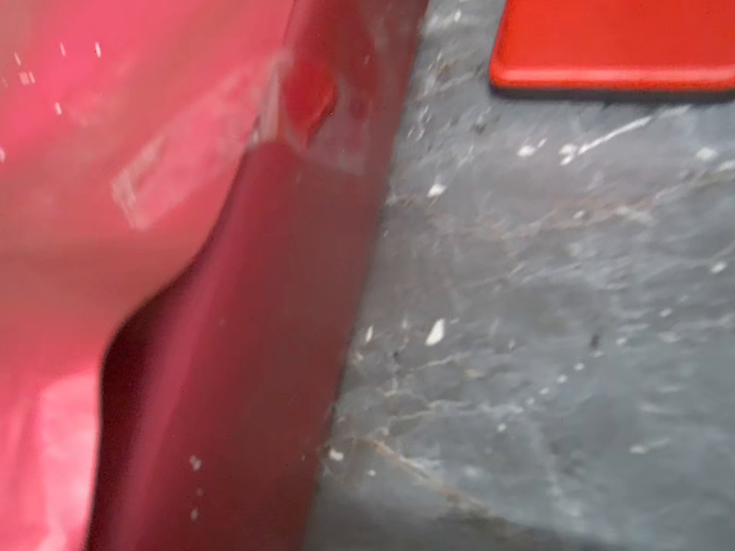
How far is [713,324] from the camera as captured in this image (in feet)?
0.452

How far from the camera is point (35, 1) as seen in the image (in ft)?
0.432

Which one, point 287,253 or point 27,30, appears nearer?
point 287,253

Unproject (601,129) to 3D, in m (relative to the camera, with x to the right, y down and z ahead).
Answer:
(0.062, -0.038, 0.170)

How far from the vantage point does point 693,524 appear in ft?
0.389

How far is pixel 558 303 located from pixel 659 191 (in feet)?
0.125

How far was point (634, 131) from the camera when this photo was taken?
0.167 metres

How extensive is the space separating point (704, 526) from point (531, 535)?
0.030 metres

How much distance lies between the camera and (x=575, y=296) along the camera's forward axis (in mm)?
146

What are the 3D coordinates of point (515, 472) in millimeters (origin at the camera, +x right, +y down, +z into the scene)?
(31, 42, 127)

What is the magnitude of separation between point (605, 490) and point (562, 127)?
0.317 feet

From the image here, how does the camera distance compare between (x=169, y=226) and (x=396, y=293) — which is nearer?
(x=169, y=226)

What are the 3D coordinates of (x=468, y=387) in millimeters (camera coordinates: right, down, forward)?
(23, 27, 139)

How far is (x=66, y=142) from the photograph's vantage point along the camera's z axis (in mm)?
106

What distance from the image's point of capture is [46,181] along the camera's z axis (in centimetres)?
10.0

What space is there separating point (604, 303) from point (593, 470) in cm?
3.8

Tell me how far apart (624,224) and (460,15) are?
0.324 ft

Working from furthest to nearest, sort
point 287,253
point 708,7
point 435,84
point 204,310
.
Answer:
point 435,84
point 708,7
point 287,253
point 204,310

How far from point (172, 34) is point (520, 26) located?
9.8 cm

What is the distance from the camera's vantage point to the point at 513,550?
120mm

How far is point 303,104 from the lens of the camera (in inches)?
4.12

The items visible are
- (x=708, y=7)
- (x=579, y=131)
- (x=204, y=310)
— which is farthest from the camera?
(x=579, y=131)
